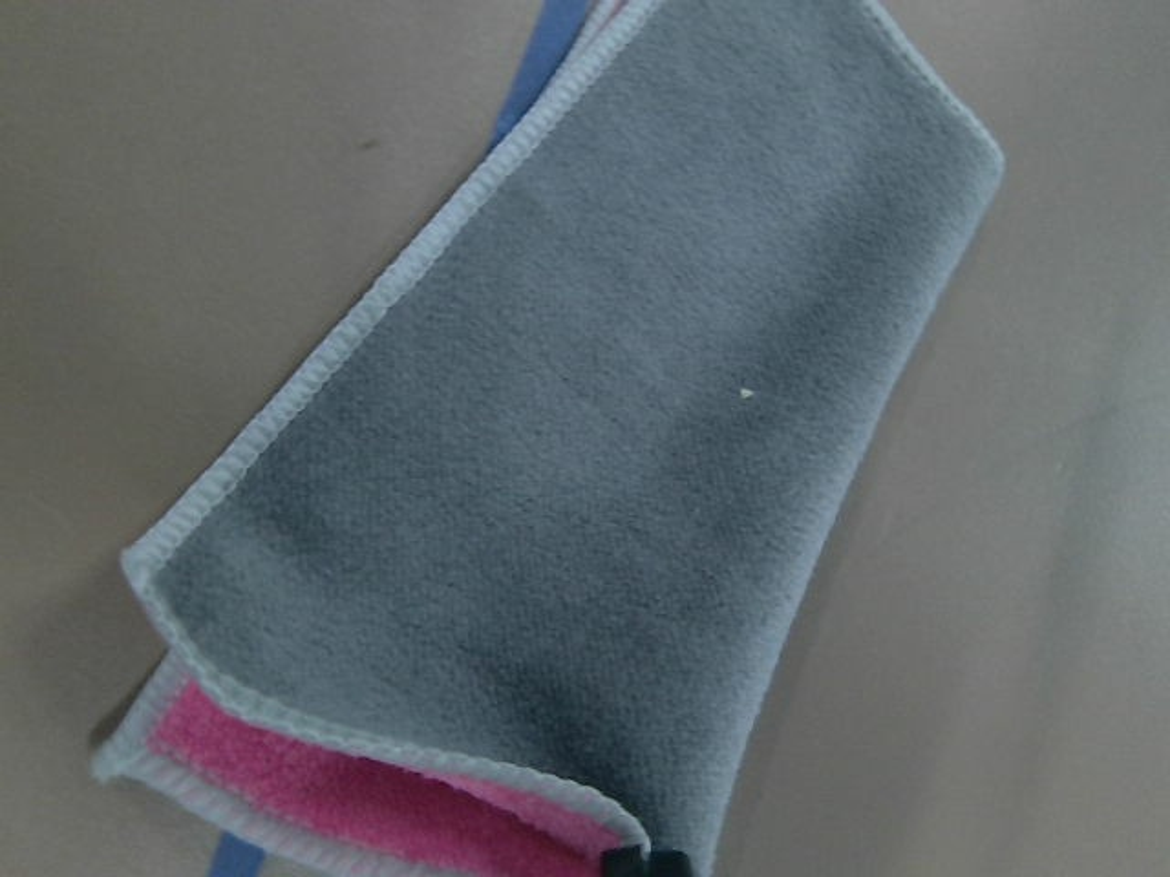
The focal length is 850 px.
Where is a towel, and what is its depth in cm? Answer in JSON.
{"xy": [472, 602], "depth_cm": 18.8}
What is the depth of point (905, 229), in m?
0.241
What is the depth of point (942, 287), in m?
0.256
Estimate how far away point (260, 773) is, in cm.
17.1
